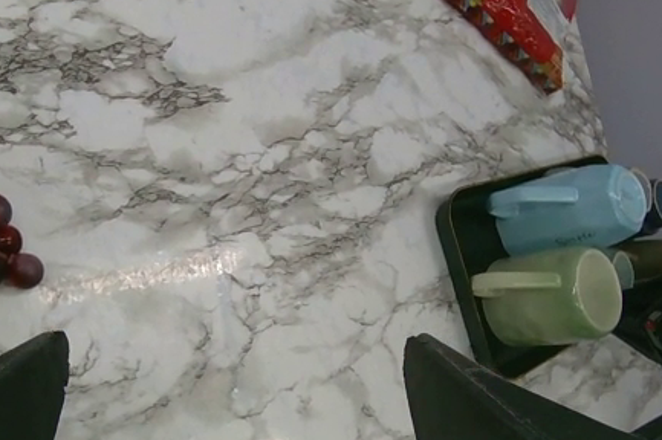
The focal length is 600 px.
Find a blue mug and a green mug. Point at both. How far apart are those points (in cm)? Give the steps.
Blue mug: pixel (593, 203), depth: about 51.5 cm
Green mug: pixel (558, 295), depth: about 49.8 cm
Offset in the image plane: about 8.8 cm
Depth offset = 51.5 - 49.8 = 1.7 cm
Straight-line distance = sqrt(offset in the image plane^2 + depth offset^2) = sqrt(8.8^2 + 1.7^2) = 9.0 cm
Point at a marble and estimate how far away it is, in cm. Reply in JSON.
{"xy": [222, 103], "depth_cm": 44.4}
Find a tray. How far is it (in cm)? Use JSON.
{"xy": [464, 225], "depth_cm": 56.6}
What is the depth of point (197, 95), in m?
0.43
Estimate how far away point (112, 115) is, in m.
0.40
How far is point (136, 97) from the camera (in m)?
0.41
